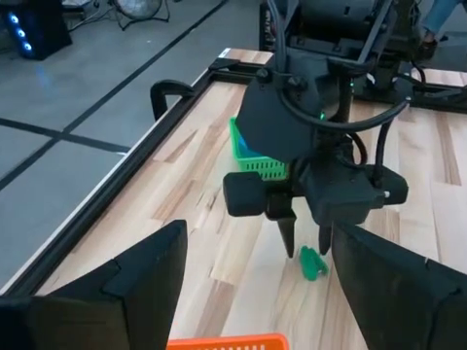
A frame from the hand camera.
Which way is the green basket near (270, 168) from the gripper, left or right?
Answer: Pretty sure it's right.
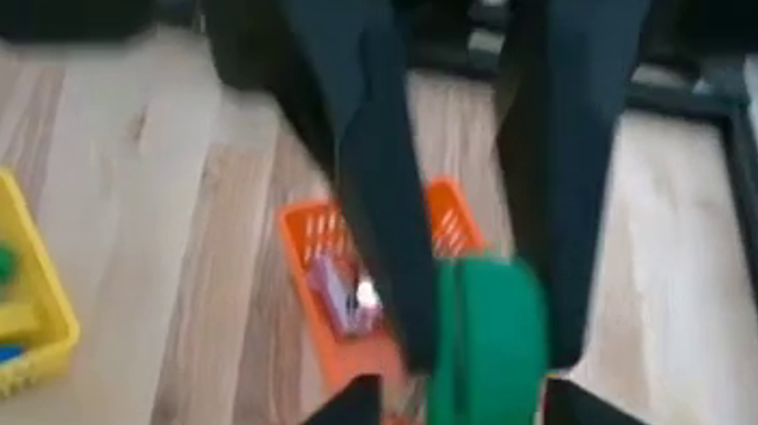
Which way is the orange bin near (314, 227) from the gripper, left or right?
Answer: Pretty sure it's left.
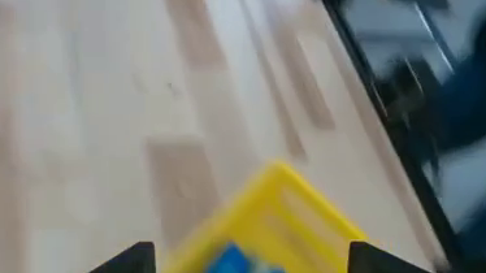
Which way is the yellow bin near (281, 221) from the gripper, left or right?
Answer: Pretty sure it's right.
